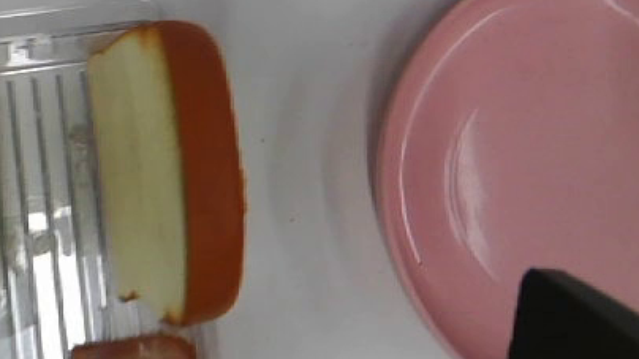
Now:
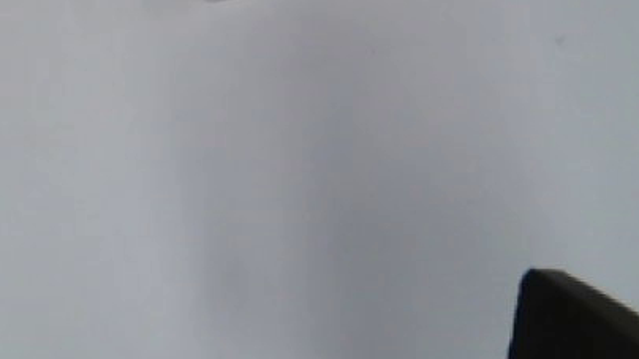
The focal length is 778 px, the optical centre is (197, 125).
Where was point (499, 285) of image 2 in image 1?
out of view
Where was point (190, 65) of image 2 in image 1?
out of view
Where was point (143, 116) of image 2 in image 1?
out of view
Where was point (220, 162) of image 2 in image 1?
out of view
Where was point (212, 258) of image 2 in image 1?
out of view
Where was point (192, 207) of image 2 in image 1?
out of view
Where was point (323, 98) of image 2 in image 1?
out of view
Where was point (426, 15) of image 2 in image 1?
out of view
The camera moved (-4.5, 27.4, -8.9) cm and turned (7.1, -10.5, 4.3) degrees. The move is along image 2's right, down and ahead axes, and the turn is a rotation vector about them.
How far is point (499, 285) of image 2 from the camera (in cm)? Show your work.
In image 1: out of view, so can't triangulate
Estimated depth ≈ 38.6 cm
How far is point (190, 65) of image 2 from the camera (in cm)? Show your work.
In image 1: out of view, so can't triangulate
Estimated depth ≈ 42.6 cm
